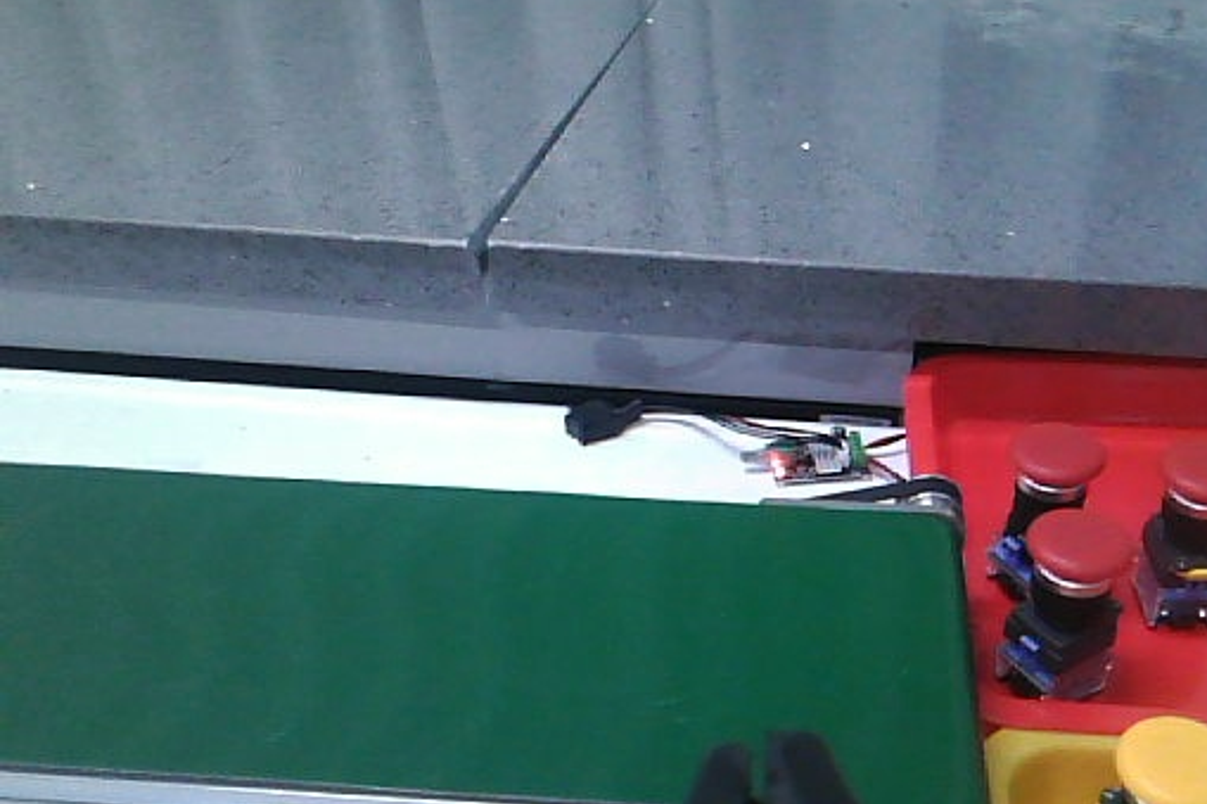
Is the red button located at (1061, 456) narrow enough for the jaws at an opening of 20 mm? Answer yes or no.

No

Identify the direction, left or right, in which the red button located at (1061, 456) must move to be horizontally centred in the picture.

Left

